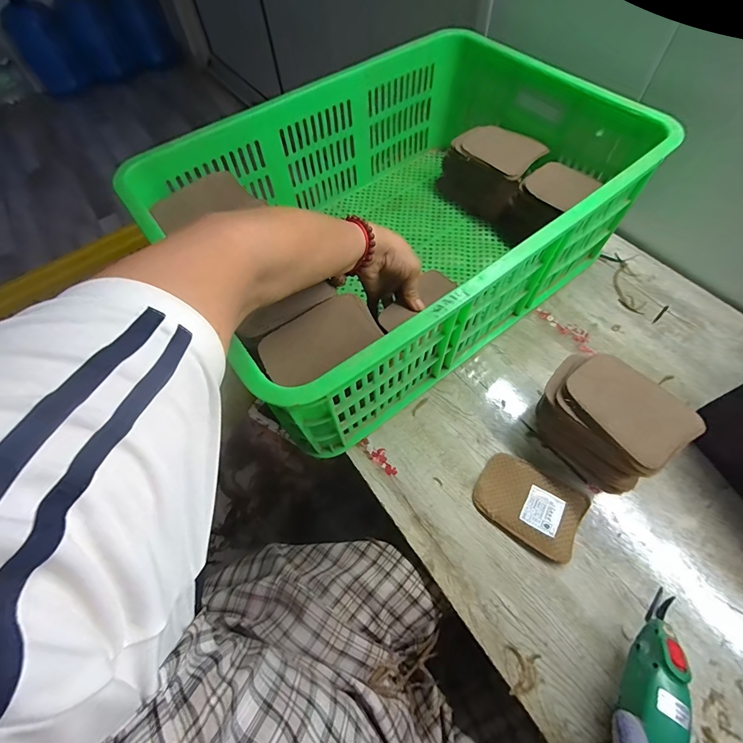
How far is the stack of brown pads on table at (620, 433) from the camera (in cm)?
43.2
